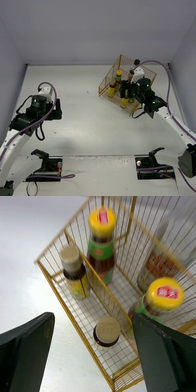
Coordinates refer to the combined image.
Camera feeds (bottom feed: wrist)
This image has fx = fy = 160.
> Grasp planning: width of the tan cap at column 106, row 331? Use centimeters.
2.7
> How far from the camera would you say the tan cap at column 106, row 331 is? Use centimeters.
17.7
